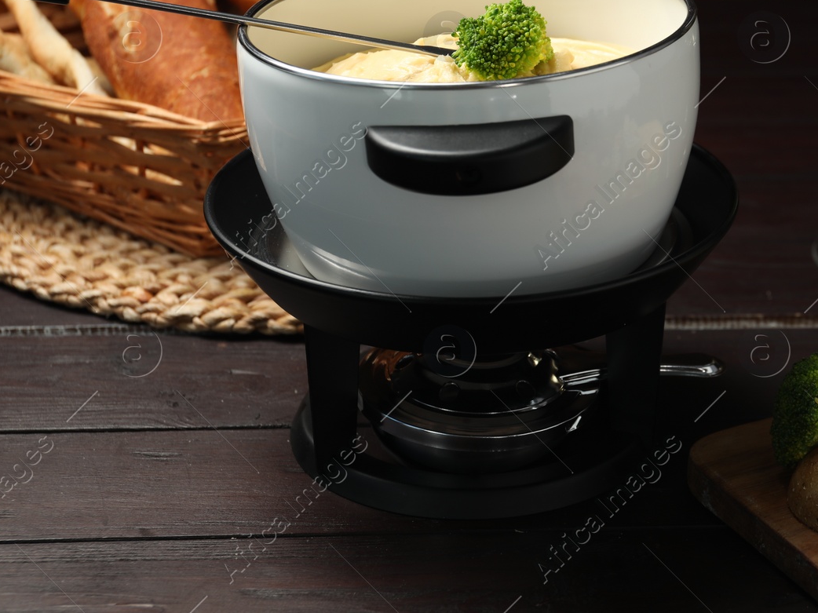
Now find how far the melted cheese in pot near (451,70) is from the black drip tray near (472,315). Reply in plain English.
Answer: It's about 10.3 cm.
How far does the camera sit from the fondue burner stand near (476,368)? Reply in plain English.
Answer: 87.0 cm or so.
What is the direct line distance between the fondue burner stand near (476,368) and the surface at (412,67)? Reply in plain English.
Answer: Approximately 14.6 cm.
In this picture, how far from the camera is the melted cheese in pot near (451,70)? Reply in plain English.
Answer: Depth: 80.1 cm.
